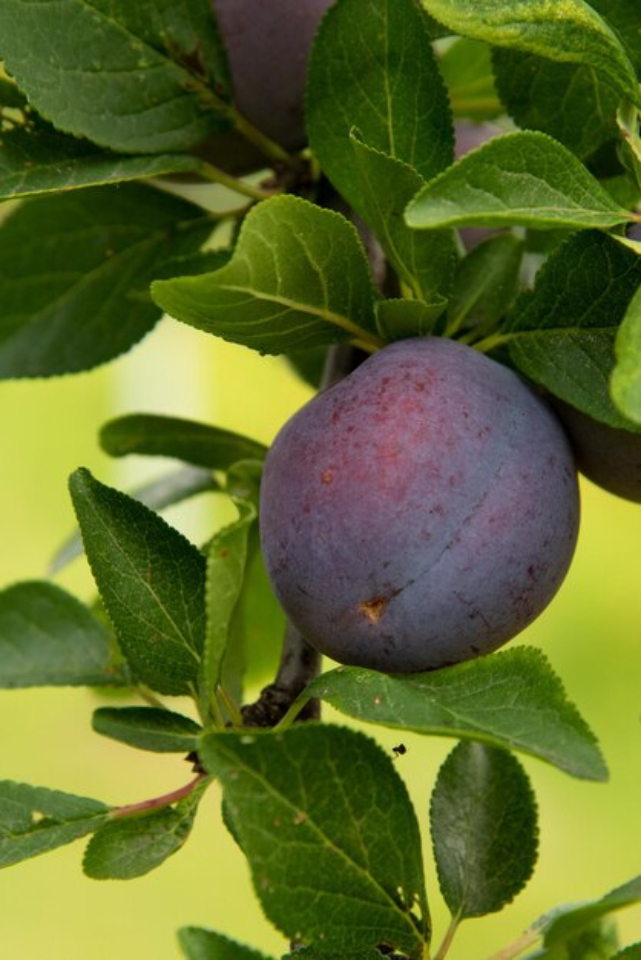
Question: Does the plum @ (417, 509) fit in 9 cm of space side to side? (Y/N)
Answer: Y.

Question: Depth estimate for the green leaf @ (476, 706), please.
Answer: 31.9 cm.

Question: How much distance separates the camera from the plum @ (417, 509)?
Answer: 33.3 cm.

